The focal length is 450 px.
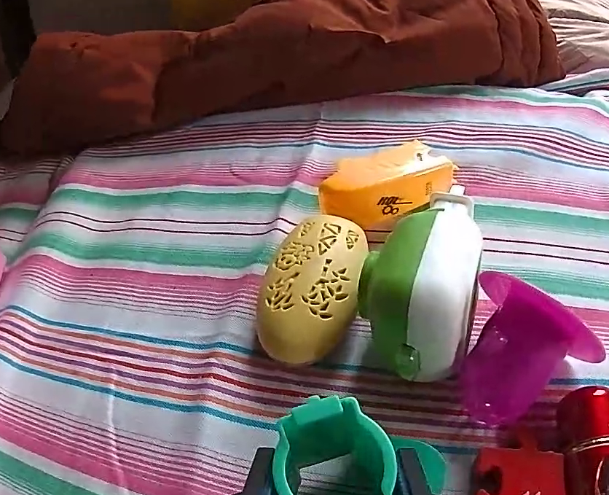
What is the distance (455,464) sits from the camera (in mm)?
142

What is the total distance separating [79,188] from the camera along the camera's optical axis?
11.80 inches

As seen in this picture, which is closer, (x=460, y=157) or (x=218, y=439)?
(x=218, y=439)

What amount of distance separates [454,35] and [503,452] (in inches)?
11.41

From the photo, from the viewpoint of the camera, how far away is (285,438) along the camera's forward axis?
0.335ft

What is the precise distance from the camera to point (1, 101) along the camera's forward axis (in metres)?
0.783

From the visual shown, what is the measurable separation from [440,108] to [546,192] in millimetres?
105

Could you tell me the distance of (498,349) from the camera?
14.0cm

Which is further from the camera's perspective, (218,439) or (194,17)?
(194,17)

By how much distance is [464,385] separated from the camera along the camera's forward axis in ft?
0.478

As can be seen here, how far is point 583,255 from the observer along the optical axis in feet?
0.642

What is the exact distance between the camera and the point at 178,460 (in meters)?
0.159

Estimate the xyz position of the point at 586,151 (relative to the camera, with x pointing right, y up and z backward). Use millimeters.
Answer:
(181, 73, -249)

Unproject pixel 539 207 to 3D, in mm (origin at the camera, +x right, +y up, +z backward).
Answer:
(127, 27, -222)

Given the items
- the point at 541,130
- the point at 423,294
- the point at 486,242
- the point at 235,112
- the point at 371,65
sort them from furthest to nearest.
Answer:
the point at 235,112 > the point at 371,65 > the point at 541,130 > the point at 486,242 > the point at 423,294

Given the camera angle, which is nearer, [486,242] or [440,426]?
[440,426]

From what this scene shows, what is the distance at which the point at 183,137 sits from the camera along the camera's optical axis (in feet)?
1.082

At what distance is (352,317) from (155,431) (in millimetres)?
97

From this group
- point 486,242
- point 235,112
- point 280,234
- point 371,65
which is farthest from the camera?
point 235,112

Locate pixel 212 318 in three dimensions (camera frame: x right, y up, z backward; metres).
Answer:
(-0.044, -0.033, -0.207)

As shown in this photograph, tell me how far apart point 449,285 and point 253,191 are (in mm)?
157

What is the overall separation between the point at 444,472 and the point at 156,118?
30.9 centimetres

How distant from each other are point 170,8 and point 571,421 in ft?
3.038
